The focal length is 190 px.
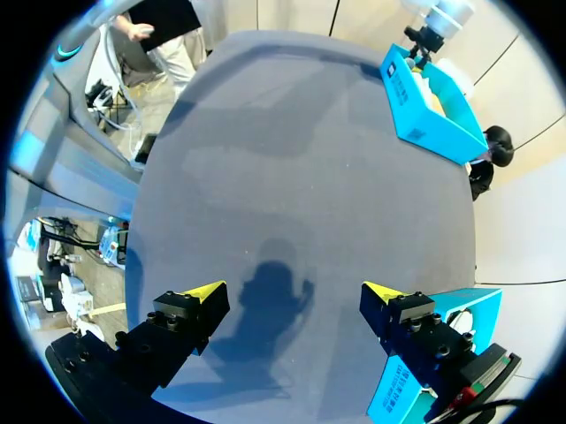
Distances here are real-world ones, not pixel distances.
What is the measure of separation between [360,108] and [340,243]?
1.213 ft

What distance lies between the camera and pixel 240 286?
319 mm

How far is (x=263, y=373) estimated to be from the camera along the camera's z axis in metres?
0.282

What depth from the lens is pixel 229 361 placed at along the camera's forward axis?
282 mm

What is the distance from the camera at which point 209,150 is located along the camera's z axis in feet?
1.201

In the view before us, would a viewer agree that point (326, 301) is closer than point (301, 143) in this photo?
Yes

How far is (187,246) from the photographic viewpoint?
323 mm

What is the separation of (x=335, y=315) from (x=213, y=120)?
517 mm

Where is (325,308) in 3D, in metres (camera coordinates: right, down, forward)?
(0.059, 0.175, 0.322)

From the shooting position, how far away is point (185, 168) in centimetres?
35.4

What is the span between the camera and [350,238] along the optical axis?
352mm

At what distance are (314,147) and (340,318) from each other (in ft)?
1.179

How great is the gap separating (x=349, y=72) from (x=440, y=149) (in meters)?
0.380

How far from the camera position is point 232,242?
333mm

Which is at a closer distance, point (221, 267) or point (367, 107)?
point (221, 267)

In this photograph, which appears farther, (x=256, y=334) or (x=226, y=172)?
(x=226, y=172)

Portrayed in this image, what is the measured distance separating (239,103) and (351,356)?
25.67 inches

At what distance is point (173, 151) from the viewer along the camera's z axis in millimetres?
359

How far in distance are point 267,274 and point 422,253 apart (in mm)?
352

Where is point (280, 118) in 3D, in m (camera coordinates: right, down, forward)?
(-0.033, -0.233, 0.396)

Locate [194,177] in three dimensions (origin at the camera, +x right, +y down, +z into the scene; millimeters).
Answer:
(-216, -86, 352)
